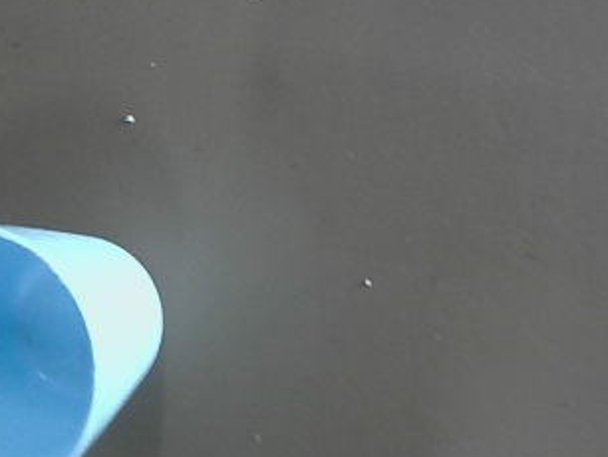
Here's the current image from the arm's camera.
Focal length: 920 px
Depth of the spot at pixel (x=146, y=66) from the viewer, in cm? 33 centimetres
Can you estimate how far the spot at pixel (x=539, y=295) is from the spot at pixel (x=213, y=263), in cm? 11 centimetres
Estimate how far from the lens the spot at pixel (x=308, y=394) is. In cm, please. 32 centimetres
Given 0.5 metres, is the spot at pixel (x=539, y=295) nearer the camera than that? Yes
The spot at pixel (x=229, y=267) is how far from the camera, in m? 0.33 metres
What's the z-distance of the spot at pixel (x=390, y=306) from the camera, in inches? 13 inches
